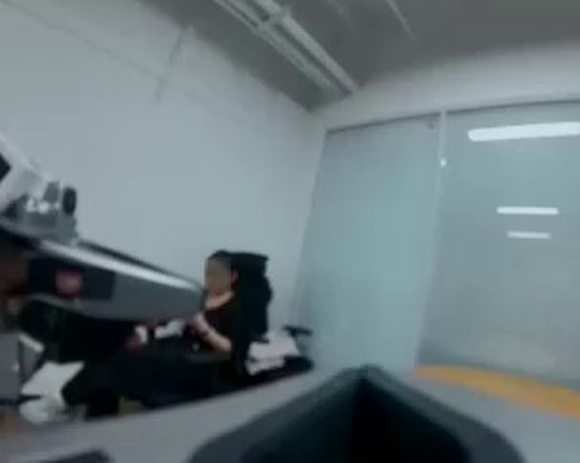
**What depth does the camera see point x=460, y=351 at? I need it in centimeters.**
Roughly 135.7 centimeters

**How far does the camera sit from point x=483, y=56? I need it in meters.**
Roughly 1.554 meters

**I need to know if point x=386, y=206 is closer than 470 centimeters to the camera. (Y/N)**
Y

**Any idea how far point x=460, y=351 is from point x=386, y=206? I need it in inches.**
Roughly 42.0 inches

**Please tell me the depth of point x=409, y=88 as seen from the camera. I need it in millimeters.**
Roughly 1969 millimeters

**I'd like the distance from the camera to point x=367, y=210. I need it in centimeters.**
Roughly 202.2 centimeters

